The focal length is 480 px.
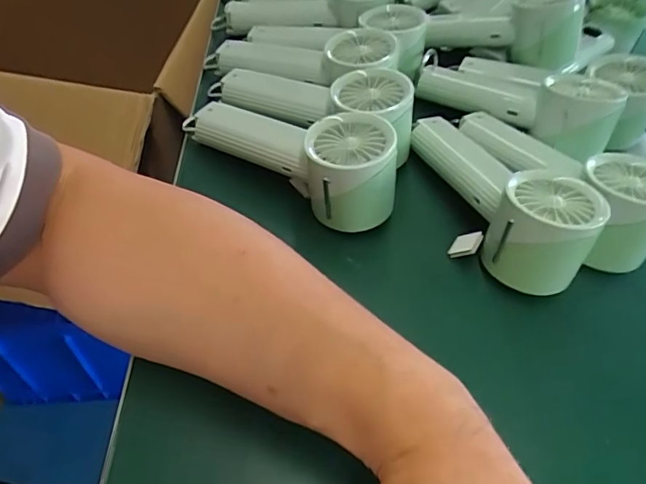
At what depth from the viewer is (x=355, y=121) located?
13.35 inches

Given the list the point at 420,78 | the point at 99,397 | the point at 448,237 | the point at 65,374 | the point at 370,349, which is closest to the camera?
the point at 370,349

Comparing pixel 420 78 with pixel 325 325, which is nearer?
pixel 325 325

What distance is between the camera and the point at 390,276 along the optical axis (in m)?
0.344

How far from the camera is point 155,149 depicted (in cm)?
52.0

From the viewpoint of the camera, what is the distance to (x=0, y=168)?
0.232 metres

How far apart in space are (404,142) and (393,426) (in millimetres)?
249

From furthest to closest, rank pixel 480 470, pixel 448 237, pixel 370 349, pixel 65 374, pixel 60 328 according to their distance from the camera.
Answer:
pixel 65 374 > pixel 60 328 > pixel 448 237 > pixel 370 349 > pixel 480 470

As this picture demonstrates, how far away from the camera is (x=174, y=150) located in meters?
0.512

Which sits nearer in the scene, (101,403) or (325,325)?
(325,325)

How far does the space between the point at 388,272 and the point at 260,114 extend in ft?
0.537

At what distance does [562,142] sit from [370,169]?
0.579 ft

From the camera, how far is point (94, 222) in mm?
241

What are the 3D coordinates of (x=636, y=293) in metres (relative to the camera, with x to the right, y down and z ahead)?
(0.215, 0.036, 0.327)

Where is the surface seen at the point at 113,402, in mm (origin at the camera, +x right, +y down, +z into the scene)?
(-451, 346, 1025)

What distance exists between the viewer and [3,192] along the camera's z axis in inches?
9.16

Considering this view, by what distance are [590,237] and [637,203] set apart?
46 mm

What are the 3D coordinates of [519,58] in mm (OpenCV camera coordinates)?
(189, -177, 459)

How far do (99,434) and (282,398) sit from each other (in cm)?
95.9

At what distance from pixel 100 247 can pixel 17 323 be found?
2.255 ft

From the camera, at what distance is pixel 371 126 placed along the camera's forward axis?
323mm

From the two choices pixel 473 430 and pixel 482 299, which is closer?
pixel 473 430

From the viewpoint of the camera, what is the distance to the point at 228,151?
0.381 m
